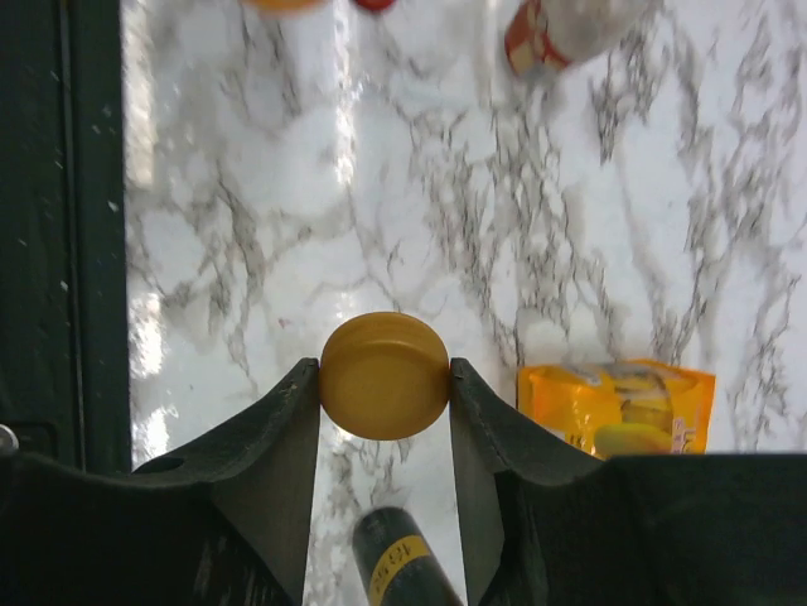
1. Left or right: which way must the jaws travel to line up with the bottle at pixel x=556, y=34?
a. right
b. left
a
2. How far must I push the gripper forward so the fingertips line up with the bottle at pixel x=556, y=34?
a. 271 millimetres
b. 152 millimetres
a
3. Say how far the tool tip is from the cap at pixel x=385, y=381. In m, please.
0.012 metres
